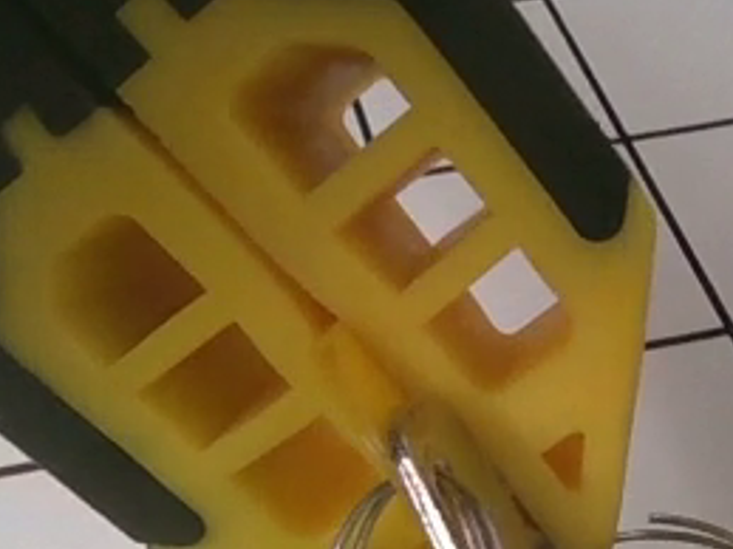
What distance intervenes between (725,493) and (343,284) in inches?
11.45

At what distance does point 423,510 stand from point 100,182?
35 mm

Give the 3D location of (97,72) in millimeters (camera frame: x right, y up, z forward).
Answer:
(-19, 14, 80)

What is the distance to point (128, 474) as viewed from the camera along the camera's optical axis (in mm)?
93

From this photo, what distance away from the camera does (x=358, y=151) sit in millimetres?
84

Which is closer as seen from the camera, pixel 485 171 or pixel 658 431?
pixel 485 171

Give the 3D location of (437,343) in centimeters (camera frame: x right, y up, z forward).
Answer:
(0.6, -0.6, 9.0)

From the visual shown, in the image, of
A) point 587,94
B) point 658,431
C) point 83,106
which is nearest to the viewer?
point 83,106

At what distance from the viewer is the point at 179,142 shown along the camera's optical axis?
0.268 feet

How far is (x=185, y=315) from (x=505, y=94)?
0.098 feet

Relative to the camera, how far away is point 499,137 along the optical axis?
0.084 metres

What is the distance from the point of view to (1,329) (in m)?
0.087

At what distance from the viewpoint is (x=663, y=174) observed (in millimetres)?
440

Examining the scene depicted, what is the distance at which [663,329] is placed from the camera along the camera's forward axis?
1.278ft

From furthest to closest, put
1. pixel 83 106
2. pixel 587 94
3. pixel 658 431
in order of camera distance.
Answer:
pixel 587 94 → pixel 658 431 → pixel 83 106

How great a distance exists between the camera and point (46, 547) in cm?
33.3

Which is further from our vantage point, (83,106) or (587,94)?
(587,94)

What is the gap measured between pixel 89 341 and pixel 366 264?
0.075ft

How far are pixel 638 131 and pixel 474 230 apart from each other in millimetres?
387

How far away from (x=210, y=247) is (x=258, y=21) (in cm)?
1.7

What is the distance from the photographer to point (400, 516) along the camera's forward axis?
0.098 metres

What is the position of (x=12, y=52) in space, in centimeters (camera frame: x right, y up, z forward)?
(-2.5, 1.6, 8.0)
